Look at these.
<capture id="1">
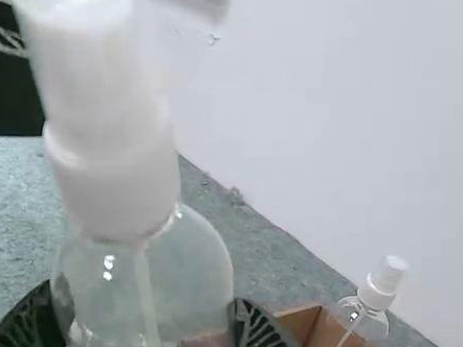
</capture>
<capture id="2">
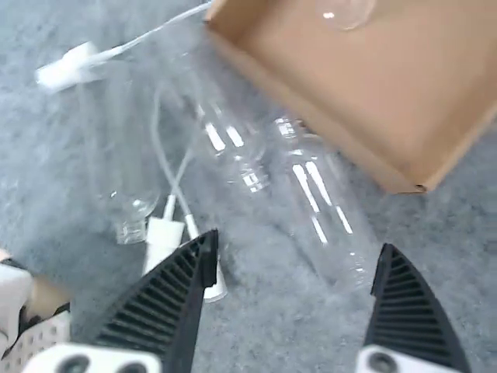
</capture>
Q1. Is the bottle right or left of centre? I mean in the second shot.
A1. left

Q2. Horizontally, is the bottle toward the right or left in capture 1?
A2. right

